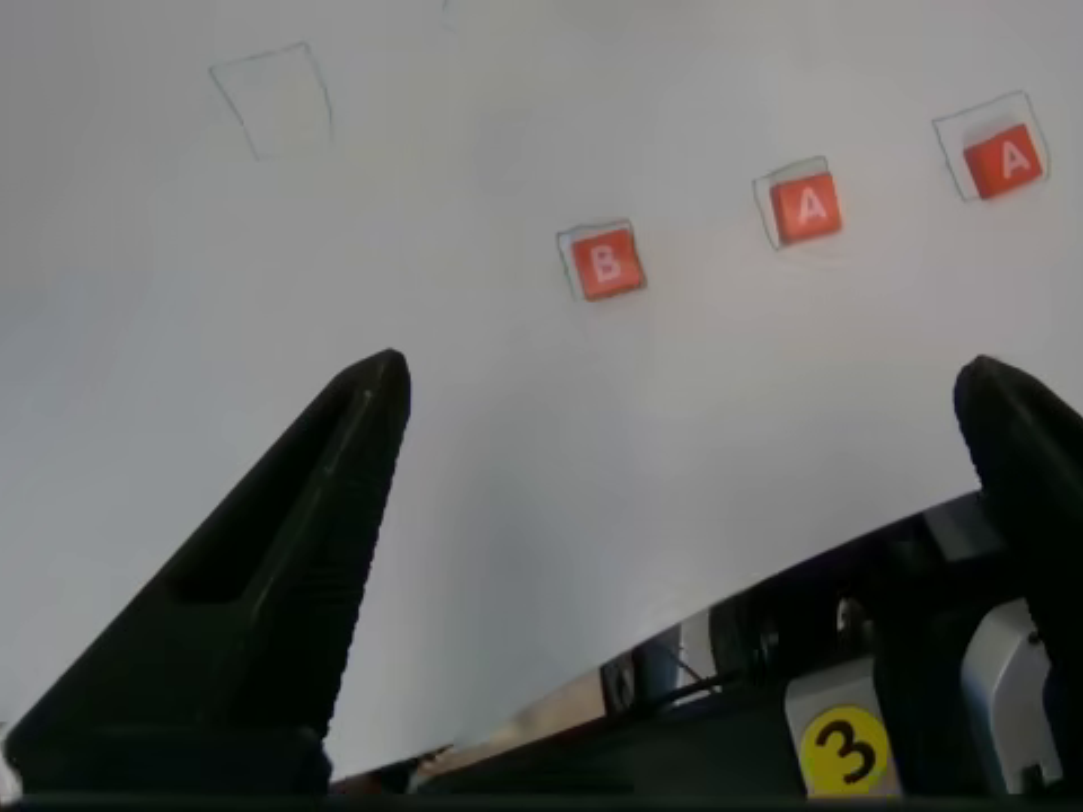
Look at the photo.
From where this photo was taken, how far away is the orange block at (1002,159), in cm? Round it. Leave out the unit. 39
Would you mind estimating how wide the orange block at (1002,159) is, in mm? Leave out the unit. 33
